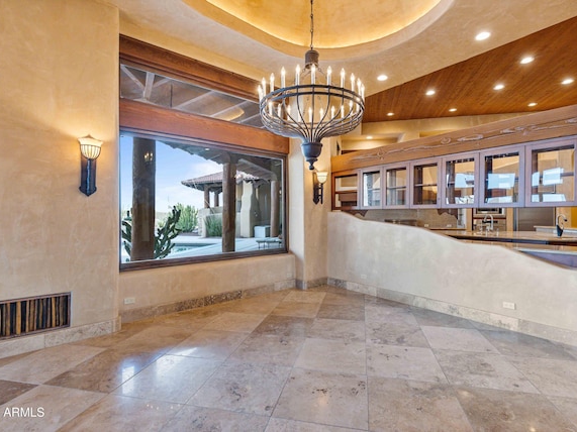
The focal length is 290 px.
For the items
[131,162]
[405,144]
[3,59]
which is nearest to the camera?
[3,59]

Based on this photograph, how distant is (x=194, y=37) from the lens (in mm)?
4190

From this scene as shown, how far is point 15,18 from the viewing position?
3074 millimetres

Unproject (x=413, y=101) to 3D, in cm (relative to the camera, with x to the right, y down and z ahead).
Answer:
(319, -291, 721)

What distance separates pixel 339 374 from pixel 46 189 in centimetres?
364

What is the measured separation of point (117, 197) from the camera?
3739mm

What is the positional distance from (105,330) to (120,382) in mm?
1288

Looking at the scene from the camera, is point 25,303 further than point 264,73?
No

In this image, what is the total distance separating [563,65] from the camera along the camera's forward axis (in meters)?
5.17

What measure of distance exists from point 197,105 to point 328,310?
12.8 feet

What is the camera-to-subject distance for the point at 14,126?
3.07m

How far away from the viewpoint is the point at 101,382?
99.9 inches

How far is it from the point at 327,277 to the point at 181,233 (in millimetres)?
2985

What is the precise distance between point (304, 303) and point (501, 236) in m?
3.55

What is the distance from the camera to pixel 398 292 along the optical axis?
15.6 ft

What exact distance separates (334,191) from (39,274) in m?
4.85

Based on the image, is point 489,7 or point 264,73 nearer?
point 489,7

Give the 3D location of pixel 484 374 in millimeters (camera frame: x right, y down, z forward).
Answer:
(1782, 1445, 2563)

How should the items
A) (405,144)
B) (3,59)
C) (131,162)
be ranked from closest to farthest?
(3,59) < (131,162) < (405,144)

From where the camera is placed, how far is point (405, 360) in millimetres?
2845

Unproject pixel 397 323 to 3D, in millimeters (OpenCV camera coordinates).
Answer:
(1477, 1452, 3838)

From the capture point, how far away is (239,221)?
540 cm

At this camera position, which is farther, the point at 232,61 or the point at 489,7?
the point at 232,61
